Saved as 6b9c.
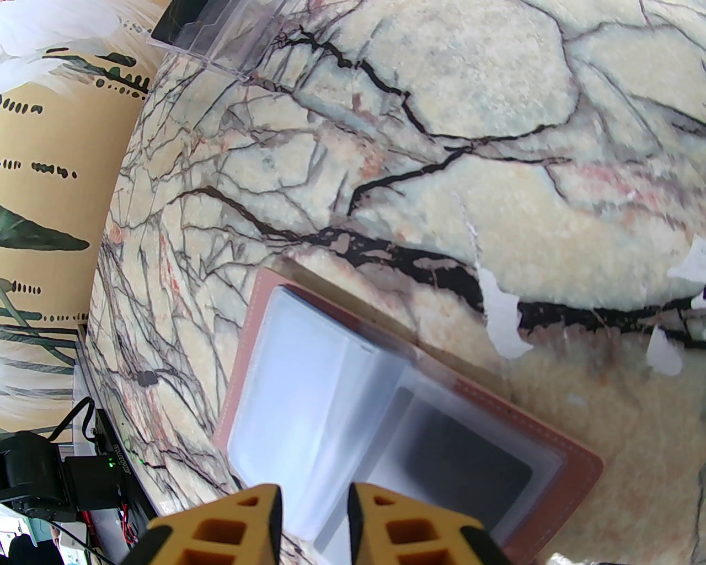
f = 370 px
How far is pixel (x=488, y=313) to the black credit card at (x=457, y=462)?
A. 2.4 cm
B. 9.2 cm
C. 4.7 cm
C
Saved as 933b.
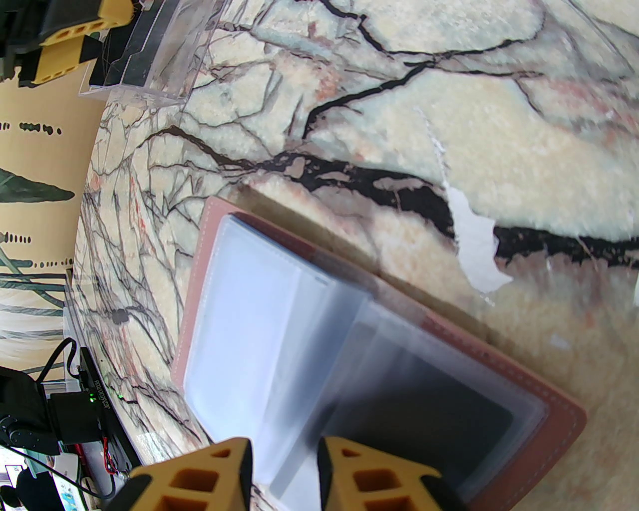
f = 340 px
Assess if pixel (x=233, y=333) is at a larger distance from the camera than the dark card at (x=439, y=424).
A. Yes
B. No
A
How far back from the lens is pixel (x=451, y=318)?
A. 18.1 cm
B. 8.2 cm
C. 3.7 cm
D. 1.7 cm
B
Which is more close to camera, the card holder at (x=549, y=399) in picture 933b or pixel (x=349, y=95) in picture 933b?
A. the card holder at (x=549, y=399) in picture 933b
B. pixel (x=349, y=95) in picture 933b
A
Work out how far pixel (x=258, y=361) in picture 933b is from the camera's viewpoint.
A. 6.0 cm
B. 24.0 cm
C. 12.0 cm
C
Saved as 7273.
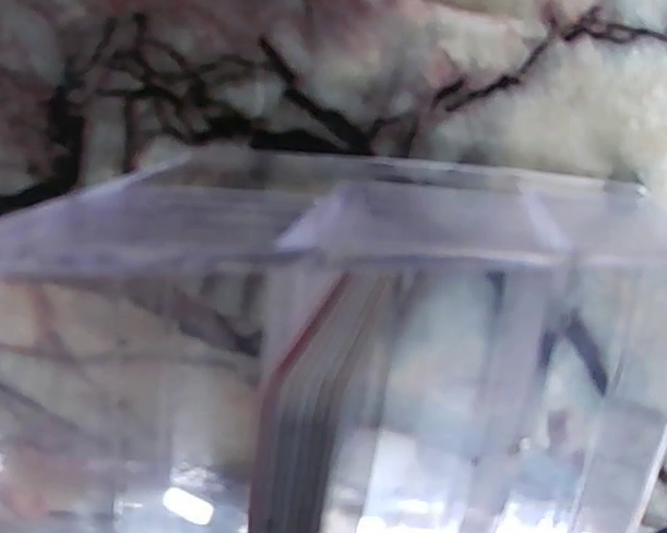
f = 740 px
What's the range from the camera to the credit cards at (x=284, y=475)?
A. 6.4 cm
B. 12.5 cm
A
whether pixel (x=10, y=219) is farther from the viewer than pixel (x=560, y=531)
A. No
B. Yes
A
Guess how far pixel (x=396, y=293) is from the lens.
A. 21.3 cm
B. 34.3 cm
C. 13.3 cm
C
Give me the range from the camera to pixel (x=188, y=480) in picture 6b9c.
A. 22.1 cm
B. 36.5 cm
A
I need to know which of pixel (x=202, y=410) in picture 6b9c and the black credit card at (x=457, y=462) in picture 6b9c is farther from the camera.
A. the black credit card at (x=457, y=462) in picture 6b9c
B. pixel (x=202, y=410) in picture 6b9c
B
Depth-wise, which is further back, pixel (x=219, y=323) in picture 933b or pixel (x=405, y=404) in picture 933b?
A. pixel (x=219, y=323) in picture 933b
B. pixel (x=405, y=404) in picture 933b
A
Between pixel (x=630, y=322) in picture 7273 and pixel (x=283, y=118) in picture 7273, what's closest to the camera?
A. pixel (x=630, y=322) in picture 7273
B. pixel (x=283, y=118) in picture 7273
B
